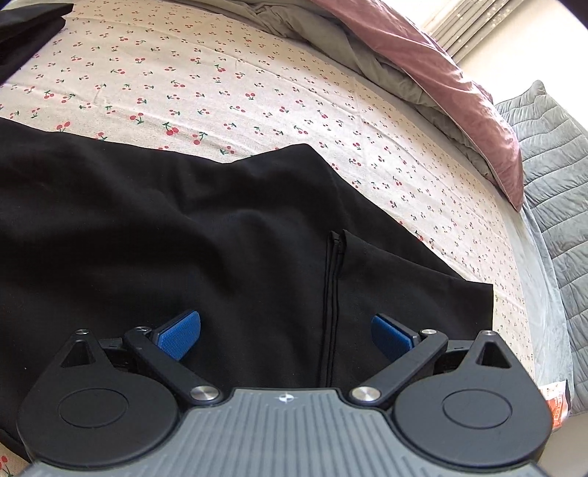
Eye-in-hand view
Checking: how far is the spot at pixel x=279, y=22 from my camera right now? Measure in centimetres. 43.8
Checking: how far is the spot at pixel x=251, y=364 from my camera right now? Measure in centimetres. 15.4
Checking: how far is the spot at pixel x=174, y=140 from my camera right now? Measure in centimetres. 21.8
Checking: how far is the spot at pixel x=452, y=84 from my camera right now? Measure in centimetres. 53.5
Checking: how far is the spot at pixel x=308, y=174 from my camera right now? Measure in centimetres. 23.7
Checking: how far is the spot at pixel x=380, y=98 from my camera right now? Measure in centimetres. 51.4
